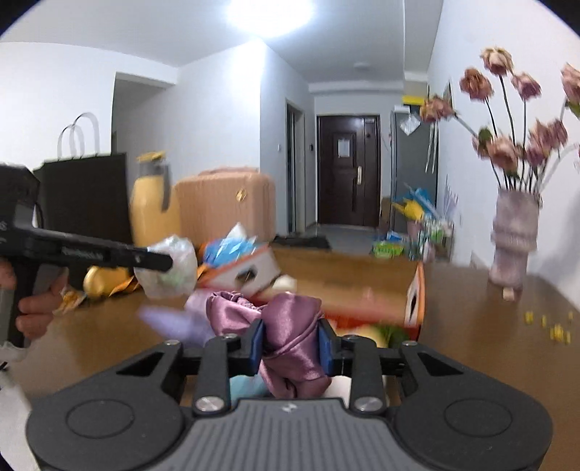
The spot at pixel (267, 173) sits 311 cm from the camera.
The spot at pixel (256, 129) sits 278 cm from the camera.
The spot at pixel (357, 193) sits 473 cm from the camera.
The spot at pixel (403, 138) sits 269 cm from the camera.
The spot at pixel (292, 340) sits 13 cm from the camera.
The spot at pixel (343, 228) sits 488 cm from the camera.
